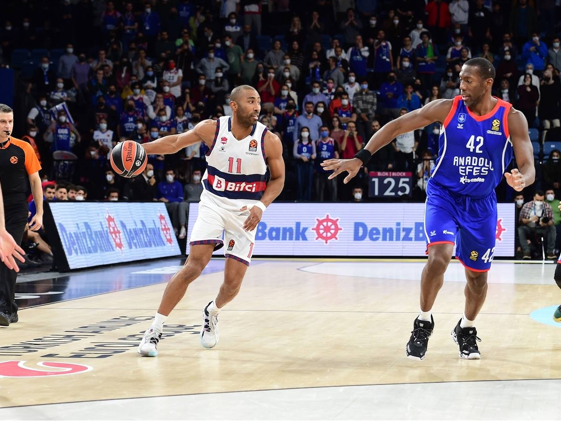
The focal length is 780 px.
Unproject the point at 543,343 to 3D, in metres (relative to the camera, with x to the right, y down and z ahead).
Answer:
(2.38, 1.20, 7.01)

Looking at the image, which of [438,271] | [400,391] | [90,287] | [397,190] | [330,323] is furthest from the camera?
[397,190]

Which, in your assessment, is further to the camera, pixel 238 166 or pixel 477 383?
pixel 238 166

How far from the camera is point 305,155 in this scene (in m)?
19.0

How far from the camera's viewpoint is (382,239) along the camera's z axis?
56.8 ft

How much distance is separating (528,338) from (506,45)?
607 inches

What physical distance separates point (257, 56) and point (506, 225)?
9.67 metres

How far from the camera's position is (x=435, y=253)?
605 cm

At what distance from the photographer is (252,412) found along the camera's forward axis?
14.8 ft

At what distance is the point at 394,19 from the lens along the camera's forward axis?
878 inches

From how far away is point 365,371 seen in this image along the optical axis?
573cm

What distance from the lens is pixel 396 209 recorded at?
56.7 ft

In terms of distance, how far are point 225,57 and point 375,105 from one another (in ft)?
16.8

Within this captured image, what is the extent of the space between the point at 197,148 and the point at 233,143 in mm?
13421

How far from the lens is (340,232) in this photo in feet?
57.3

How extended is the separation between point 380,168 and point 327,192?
4.66 ft

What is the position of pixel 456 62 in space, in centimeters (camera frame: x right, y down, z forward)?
(470, -396, 2069)

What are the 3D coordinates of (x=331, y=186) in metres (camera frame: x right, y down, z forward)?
(1.23, -0.58, 18.73)

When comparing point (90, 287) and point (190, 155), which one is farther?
point (190, 155)

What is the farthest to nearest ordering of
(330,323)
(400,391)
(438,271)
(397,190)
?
1. (397,190)
2. (330,323)
3. (438,271)
4. (400,391)

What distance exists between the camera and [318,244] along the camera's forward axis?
57.4ft

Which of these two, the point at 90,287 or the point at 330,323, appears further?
the point at 90,287

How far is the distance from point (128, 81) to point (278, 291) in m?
12.9
